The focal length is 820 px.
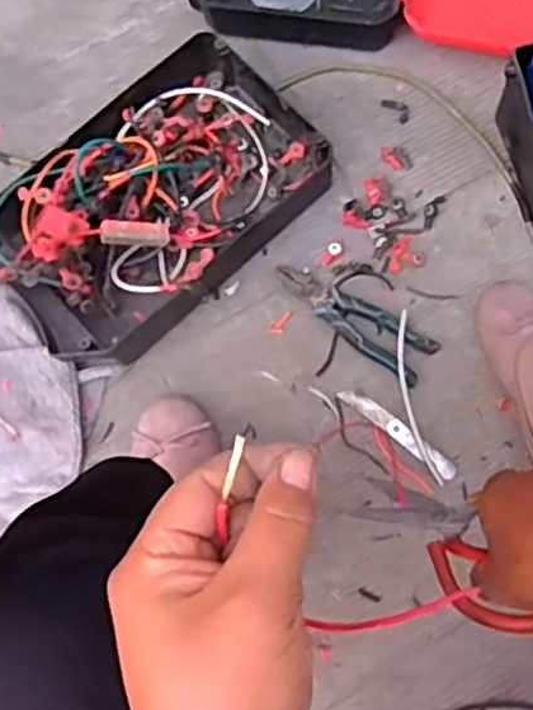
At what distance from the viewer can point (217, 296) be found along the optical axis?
0.907 metres

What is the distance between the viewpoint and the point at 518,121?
828 millimetres

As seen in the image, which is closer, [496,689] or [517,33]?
[496,689]

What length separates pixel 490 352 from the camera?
84.6 centimetres

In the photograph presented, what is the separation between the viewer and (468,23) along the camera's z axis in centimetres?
91.7

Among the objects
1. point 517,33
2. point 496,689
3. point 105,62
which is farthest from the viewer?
point 105,62

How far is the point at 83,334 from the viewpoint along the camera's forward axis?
879mm

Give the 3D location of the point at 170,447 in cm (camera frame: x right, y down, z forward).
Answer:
(-9.2, 9.1, 83.0)

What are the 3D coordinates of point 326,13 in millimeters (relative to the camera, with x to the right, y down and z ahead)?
(75, -413, 971)

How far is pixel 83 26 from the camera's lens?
102.6cm

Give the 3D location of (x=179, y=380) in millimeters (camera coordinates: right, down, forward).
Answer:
(-90, 26, 892)

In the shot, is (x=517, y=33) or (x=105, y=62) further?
(x=105, y=62)

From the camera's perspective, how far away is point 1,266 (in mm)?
848

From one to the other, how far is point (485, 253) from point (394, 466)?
0.257 meters

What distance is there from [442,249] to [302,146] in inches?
7.75

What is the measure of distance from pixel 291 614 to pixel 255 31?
83.1cm

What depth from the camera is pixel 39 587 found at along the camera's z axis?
393mm

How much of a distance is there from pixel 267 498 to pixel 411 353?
0.599 meters

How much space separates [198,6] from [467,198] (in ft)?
1.281

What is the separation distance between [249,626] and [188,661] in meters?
0.022

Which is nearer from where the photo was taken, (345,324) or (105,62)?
(345,324)

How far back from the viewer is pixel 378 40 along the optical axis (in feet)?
3.124

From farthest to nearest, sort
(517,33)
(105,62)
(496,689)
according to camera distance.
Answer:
(105,62) > (517,33) > (496,689)
